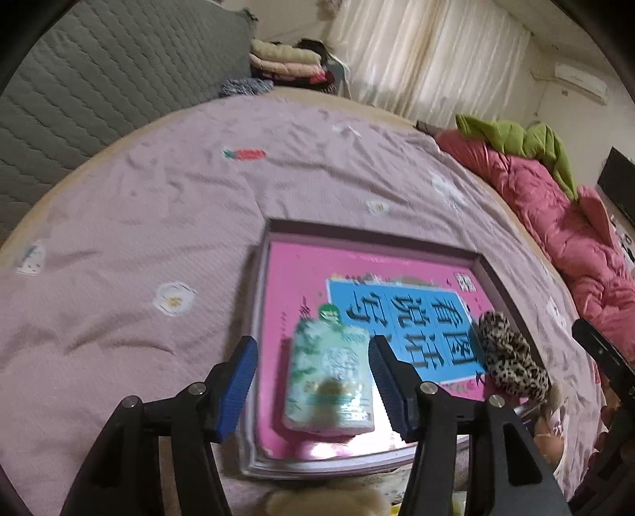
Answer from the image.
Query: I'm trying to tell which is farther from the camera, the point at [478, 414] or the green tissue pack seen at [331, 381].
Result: the green tissue pack seen at [331, 381]
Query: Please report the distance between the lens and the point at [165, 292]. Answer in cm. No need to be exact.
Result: 18cm
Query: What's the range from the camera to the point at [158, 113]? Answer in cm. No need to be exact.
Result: 50cm
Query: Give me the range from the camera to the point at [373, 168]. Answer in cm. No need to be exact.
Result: 43cm
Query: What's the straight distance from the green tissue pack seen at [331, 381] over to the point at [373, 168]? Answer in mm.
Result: 417mm
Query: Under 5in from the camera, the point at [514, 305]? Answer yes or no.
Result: no
